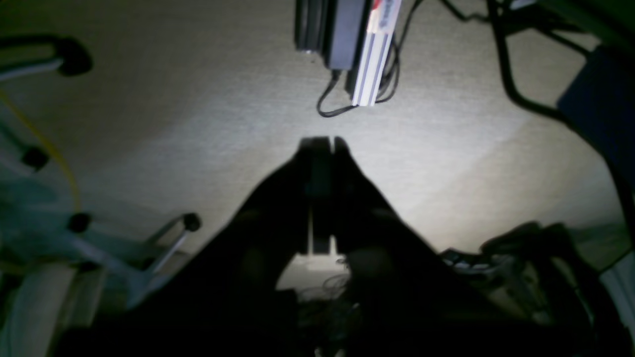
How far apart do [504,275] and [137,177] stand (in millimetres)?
1734

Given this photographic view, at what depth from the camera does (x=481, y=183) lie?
3.573 feet

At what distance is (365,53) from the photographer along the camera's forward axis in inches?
25.10

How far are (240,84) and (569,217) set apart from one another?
5.488 feet

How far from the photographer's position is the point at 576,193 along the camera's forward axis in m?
1.181

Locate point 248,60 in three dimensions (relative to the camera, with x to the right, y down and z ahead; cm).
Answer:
(-17.3, -29.5, 67.9)

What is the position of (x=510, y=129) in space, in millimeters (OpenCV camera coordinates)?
(648, -165, 890)

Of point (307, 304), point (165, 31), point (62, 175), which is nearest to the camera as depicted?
point (165, 31)

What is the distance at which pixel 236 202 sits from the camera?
42.05 inches

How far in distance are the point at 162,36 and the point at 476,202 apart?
127.4 centimetres

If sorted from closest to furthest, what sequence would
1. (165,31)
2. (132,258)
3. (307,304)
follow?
(165,31) → (132,258) → (307,304)

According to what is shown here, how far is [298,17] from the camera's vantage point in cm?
60.6

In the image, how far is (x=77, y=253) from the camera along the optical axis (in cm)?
123.4

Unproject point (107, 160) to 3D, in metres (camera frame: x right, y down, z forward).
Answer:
(-0.669, -0.057, 0.868)

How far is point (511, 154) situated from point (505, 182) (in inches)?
6.60

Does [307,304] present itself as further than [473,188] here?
Yes

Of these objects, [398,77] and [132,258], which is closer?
[398,77]

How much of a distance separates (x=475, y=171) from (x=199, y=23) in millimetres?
1022

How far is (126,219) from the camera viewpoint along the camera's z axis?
109.1cm

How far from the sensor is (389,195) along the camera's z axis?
110.3cm

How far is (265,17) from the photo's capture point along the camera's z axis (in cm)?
61.3

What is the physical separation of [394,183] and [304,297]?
1197 mm

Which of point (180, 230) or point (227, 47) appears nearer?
point (227, 47)
